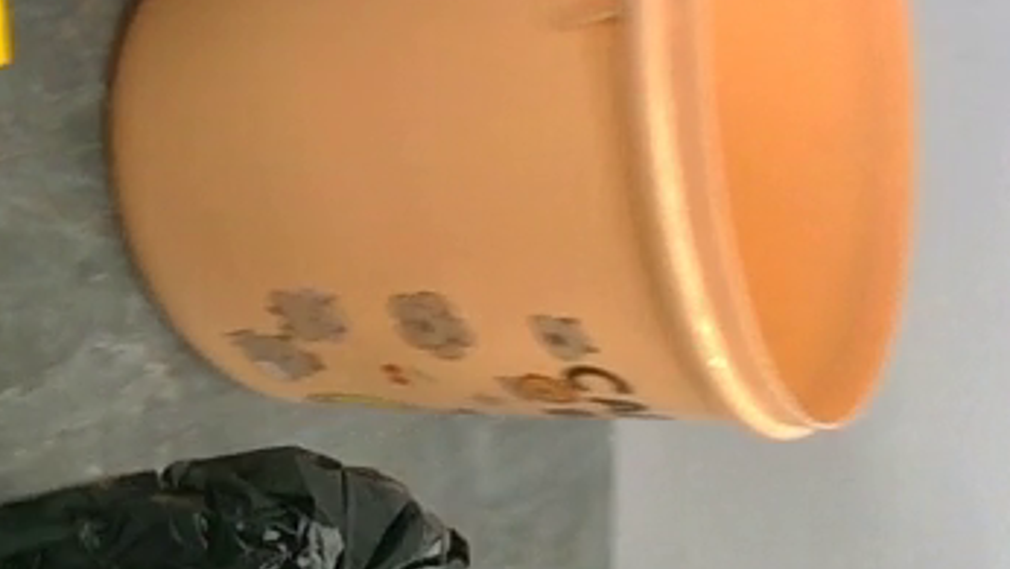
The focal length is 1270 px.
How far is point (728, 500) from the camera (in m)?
0.85
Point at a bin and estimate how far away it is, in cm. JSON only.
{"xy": [483, 124], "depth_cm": 37.3}
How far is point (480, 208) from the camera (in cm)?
38.4
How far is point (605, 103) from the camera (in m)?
0.35
